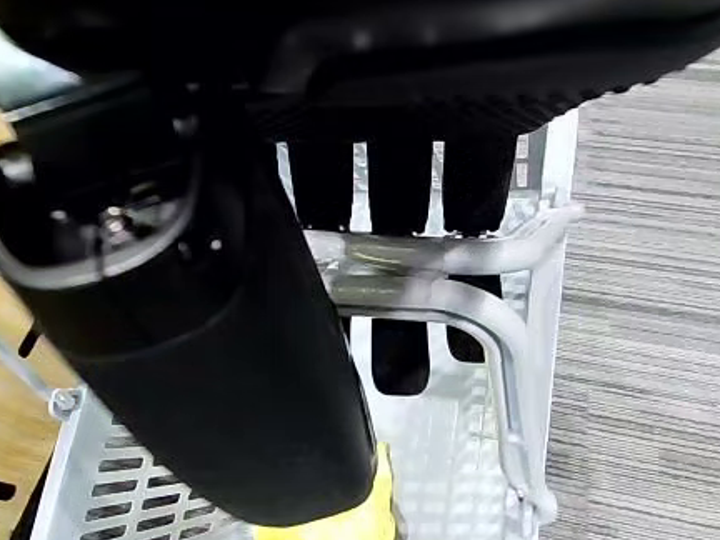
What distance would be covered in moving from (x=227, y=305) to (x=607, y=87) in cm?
5.2

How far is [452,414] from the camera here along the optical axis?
1.419 ft

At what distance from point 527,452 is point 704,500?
1.817 feet

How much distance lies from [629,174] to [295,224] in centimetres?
83.8

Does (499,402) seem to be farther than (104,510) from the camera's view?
No

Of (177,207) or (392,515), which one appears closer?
(177,207)

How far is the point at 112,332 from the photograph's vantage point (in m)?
0.06

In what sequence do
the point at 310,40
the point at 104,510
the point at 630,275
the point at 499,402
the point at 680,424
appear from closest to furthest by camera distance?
the point at 310,40, the point at 499,402, the point at 104,510, the point at 680,424, the point at 630,275

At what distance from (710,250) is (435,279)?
2.487ft

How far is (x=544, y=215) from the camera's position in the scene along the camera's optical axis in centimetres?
11.5

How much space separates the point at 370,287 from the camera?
0.10 meters

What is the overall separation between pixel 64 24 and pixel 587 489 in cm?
63.4

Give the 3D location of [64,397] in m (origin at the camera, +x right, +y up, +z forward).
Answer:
(-0.178, -0.077, 0.299)

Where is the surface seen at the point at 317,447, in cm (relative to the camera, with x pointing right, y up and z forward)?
(-0.8, -3.2, 8.8)

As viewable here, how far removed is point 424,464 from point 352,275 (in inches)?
14.49

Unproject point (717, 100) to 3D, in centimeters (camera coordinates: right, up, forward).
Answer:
(59.0, 27.8, 84.2)

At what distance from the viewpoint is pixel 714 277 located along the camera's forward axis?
670 millimetres

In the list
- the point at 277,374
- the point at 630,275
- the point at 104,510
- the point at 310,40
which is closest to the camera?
the point at 310,40

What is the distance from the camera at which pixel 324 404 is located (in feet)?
0.28

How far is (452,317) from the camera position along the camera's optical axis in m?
0.10

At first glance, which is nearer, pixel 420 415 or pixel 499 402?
pixel 499 402

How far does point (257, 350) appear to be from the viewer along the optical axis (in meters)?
0.07

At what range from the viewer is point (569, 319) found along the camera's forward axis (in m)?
0.66
